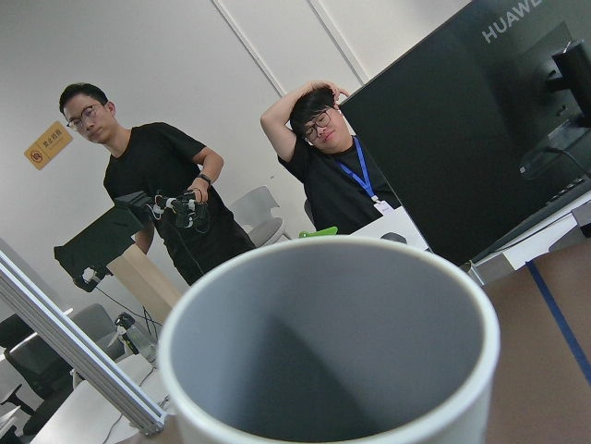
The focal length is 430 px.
Of the dark monitor at <462, 121> and point <109, 216>, the lower depth value goes to the dark monitor at <462, 121>.
Point <120, 212> is at a depth of 1452 millimetres.
The 3D distance between the dark monitor at <462, 121> and point <109, 216> comes to 1237 millimetres.
The depth of point <464, 164> is 621 millimetres.
From the viewpoint of this photo, point <434, 218> is 639 millimetres away.
In this image, the depth of point <515, 93> is roughly 606 millimetres.
Between point <515, 93> and point <382, 197>, the distance is 939 millimetres.
The estimated depth of point <128, 379> from the camera is 877 millimetres.
